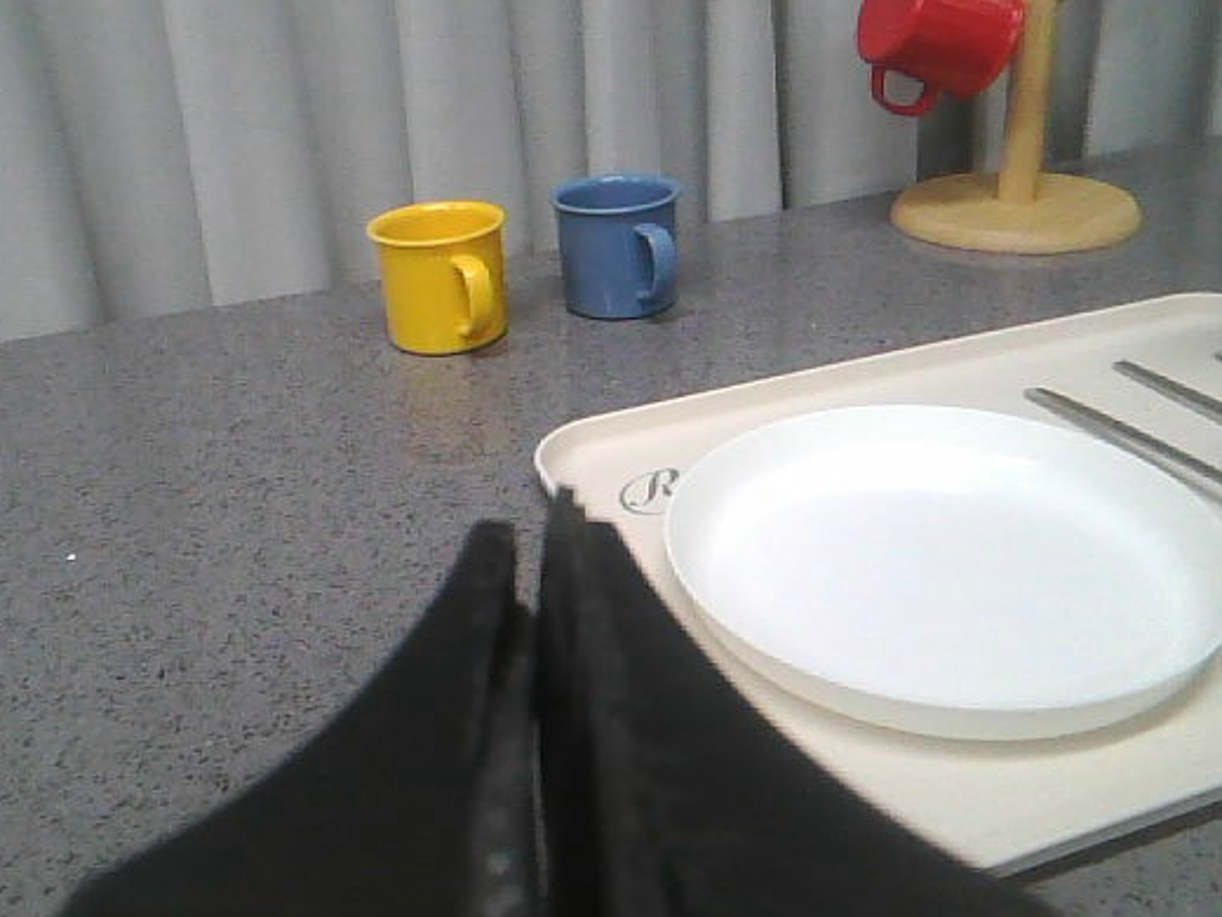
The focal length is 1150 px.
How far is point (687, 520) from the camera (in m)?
0.427
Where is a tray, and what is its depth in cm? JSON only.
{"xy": [1009, 805], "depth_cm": 30.9}
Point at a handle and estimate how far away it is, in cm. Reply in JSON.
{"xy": [920, 104], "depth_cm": 71.9}
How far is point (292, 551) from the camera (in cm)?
46.0
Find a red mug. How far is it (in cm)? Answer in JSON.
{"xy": [941, 22], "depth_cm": 66.9}
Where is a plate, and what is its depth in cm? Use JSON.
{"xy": [936, 570], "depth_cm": 40.4}
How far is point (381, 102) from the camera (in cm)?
74.4
